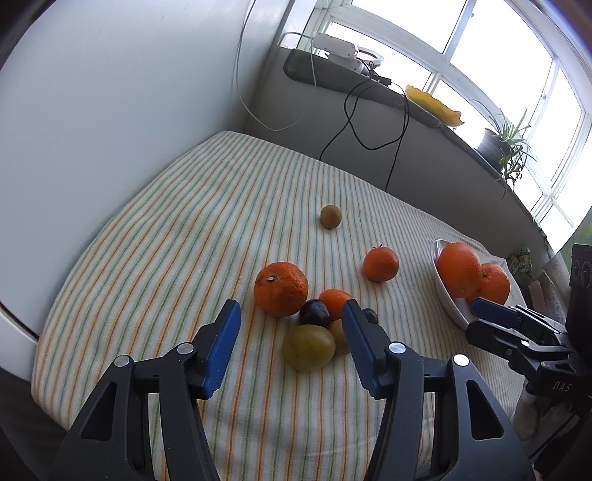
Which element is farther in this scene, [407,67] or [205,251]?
[407,67]

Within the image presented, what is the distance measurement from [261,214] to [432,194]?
0.575 meters

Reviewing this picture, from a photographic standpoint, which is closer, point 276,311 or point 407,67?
point 276,311

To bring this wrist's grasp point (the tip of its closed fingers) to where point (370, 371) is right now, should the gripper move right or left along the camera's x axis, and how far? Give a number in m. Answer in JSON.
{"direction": "right", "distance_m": 0.028}

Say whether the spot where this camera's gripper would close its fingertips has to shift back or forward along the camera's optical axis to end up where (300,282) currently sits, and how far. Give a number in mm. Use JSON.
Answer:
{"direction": "forward", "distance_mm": 19}

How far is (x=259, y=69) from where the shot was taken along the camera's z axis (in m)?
0.398

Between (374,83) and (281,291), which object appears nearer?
(281,291)

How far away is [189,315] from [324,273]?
0.121 meters

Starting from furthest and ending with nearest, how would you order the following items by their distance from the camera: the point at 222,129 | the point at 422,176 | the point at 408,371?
the point at 422,176, the point at 222,129, the point at 408,371

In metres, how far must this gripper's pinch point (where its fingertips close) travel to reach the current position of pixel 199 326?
0.062

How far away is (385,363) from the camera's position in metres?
0.068

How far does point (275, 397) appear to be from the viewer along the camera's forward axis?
116 millimetres

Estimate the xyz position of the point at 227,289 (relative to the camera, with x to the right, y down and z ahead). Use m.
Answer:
(-0.046, 0.032, 0.159)

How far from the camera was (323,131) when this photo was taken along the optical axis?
1.657 feet

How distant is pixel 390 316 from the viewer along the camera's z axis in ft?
0.627

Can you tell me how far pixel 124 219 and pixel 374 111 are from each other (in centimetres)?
54.1

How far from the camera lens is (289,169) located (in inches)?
12.45

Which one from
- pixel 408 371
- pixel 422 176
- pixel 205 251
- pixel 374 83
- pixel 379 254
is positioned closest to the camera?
pixel 408 371

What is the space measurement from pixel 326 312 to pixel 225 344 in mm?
84

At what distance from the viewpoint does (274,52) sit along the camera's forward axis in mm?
391

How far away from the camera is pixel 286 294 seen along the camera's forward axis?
0.143m

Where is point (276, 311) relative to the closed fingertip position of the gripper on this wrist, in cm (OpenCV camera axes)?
(-1.0, 0.9, 1.4)

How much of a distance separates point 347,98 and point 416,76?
0.939 meters

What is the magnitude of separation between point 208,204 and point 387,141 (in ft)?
1.591

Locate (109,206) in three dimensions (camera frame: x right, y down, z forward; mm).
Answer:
(-168, -36, 157)

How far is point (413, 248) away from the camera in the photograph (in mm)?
292

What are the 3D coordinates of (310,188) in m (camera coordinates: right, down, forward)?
(0.025, -0.075, 0.297)
